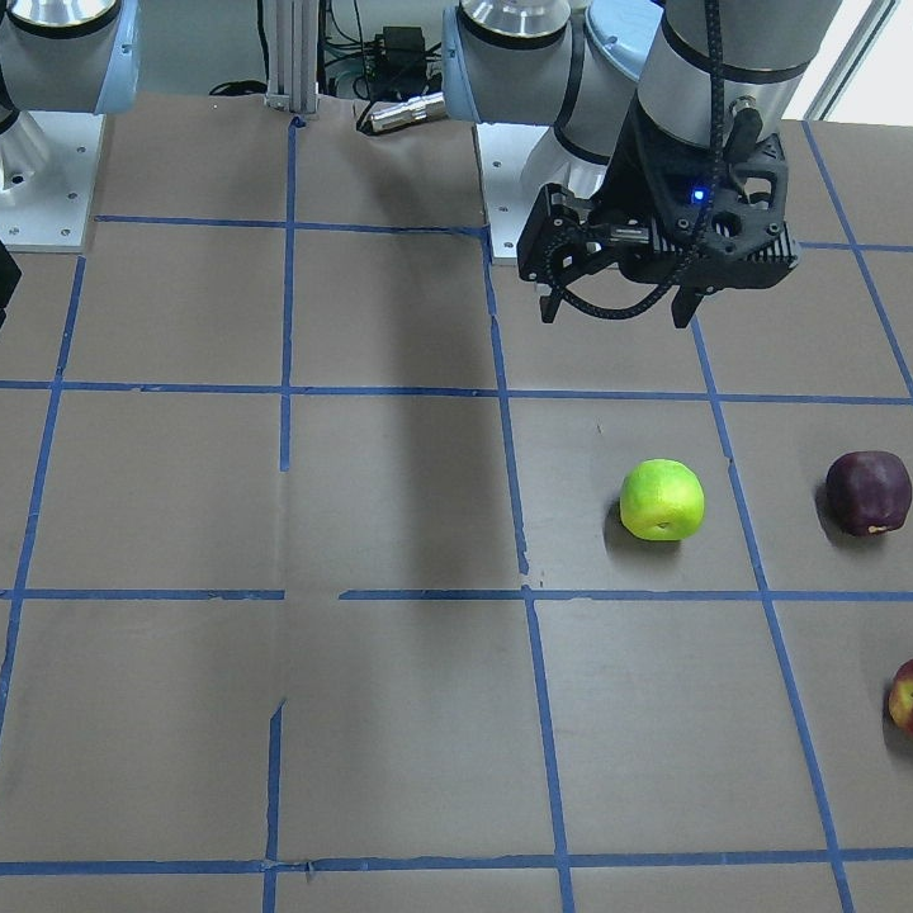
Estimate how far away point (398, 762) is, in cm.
77.8
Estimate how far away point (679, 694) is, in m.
0.824
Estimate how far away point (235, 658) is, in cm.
82.3
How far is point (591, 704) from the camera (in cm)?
81.4
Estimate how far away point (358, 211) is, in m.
1.102
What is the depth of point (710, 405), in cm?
98.7
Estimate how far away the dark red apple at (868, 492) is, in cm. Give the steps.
Endpoints: (868, 450), (868, 533)
True size ≈ 8.3 cm
Apparent size = 533 − 450 = 83 px
Focal length ≈ 880 px
Distance = focal length × true size ÷ apparent size = 880 × 8.3 ÷ 83 = 88.0 cm
